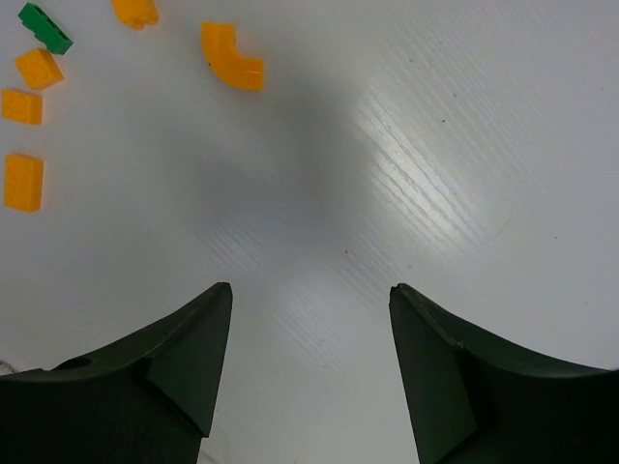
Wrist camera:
- What distance is pixel column 370, row 119 from the camera at?
(1) 31 mm (2) 213 mm (3) 59 mm (4) 112 mm
- 2
- depth of pixel column 415, row 333
(1) 115 mm (2) 58 mm
- 1
- Quick one: depth of pixel column 511, row 114?
(1) 210 mm (2) 393 mm
- 1
- By what amount is pixel column 234, row 445 deeper than pixel column 412, row 190?
(1) 121 mm (2) 61 mm
- 2
- If you measured straight from pixel column 434, row 281 to pixel column 370, row 119 with a ruler, what would you get?
(1) 225 mm (2) 108 mm (3) 25 mm (4) 52 mm
- 2
- Estimate the camera's range to pixel column 496, row 105.
(1) 313 mm (2) 209 mm
- 2
